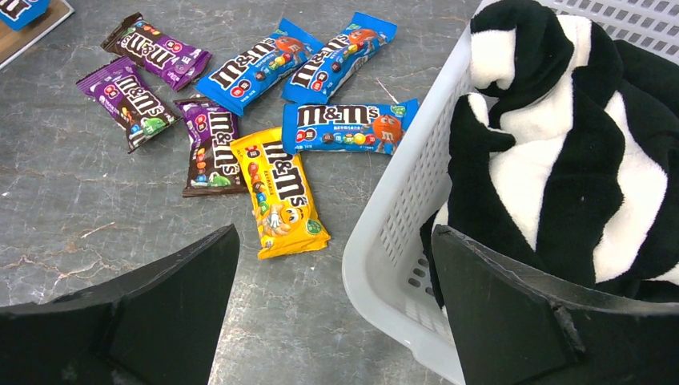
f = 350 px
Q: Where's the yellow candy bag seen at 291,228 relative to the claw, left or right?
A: Left!
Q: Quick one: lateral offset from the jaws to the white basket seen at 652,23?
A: 26.8 cm to the right.
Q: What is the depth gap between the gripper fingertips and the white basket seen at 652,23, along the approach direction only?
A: Still 21.5 cm.
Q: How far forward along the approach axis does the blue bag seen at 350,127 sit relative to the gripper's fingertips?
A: 17.6 cm from the fingertips.
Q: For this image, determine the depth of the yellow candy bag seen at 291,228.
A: Maybe 29.7 cm.
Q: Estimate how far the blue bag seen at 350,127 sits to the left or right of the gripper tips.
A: 1.3 cm to the right.
